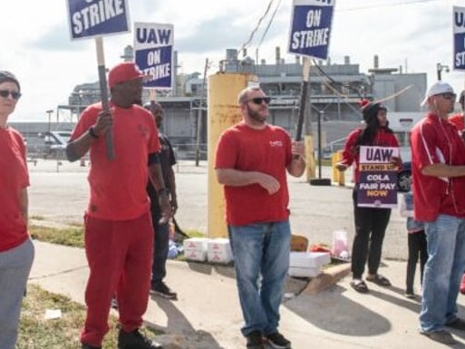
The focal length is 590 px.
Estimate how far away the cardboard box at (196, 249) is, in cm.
678.1
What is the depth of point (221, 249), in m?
6.641
